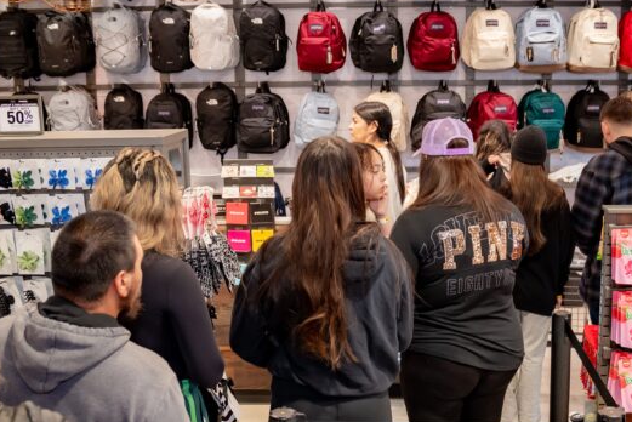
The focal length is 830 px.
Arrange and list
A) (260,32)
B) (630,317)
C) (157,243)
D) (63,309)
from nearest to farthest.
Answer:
(63,309)
(157,243)
(630,317)
(260,32)

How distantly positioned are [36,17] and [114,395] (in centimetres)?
566

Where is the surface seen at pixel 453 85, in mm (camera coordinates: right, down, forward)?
(1107, -1007, 6679)

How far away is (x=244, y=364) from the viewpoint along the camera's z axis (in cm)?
494

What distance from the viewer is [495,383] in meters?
2.80

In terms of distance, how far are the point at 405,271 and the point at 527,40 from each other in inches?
164

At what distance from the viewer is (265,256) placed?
2.35 metres

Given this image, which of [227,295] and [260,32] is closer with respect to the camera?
[227,295]

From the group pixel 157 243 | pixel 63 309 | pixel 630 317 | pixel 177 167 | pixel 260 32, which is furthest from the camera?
pixel 260 32

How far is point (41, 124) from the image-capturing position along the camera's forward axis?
4.07 metres

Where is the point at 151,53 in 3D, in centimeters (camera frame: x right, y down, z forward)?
(-125, -120, 654)

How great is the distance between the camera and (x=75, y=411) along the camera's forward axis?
171 centimetres

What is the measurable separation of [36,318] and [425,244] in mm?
1276

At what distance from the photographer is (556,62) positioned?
6.14m

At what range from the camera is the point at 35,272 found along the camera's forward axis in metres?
4.01

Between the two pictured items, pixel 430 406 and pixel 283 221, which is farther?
pixel 283 221

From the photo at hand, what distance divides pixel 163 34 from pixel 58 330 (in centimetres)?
502

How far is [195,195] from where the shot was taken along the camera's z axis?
374cm

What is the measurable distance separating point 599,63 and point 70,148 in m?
3.89

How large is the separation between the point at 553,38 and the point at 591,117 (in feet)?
2.16

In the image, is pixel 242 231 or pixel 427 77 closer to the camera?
pixel 242 231

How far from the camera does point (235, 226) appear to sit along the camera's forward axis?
466 centimetres

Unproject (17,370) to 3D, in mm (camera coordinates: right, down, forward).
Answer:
(-616, 333, 1764)
